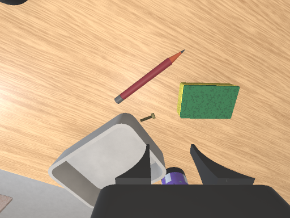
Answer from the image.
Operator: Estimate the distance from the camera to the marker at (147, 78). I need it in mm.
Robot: 215 millimetres
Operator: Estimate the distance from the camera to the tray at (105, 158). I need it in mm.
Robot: 291 millimetres
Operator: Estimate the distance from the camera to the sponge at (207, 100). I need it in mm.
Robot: 212 millimetres
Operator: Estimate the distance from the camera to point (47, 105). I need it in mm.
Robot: 247 millimetres
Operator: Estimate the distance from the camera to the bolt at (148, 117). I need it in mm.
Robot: 248 millimetres
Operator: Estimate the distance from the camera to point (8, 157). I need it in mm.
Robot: 293 millimetres
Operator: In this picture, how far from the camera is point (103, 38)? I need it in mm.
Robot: 205 millimetres
